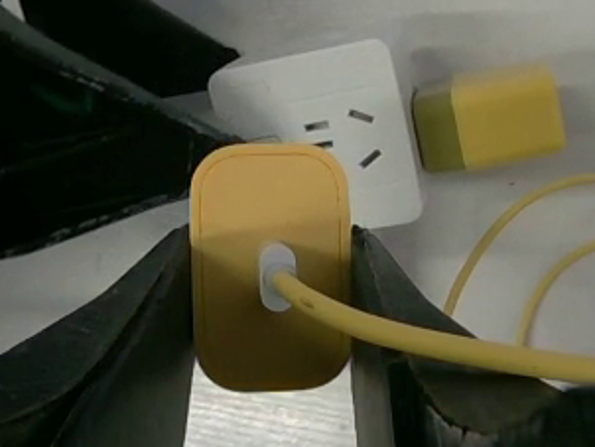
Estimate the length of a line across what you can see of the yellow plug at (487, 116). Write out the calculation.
Real size ≈ 3.0 cm
Endpoints: (480, 74), (496, 165)
Apparent size = √((496 - 480)² + (165 - 74)²) = 92 px
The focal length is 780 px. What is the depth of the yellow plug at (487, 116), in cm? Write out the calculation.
Distance from the camera = focal length × real size / apparent size = 780 × 3.0 / 92 = 25.4 cm
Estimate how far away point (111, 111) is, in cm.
21.2
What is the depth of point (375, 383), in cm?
10.1
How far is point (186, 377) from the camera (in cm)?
13.5
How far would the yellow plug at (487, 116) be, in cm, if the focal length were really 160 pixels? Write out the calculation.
Distance from the camera = focal length × real size / apparent size = 160 × 3.0 / 92 = 5.2 cm
